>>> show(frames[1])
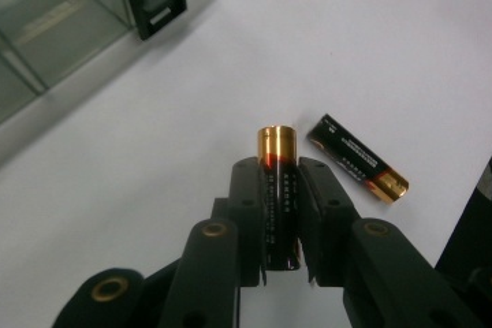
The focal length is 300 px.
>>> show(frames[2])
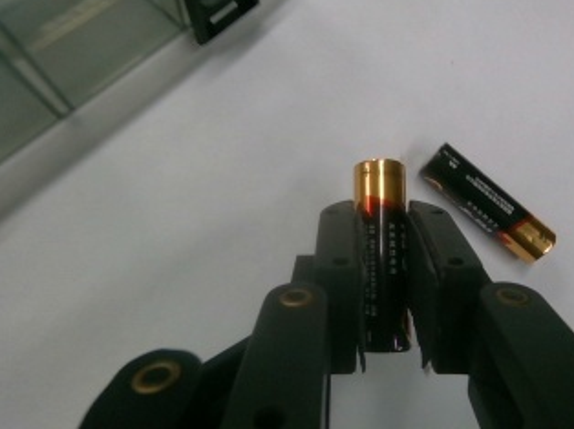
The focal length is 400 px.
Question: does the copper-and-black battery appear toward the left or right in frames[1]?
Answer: Right.

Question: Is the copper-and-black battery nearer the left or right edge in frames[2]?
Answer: Right.

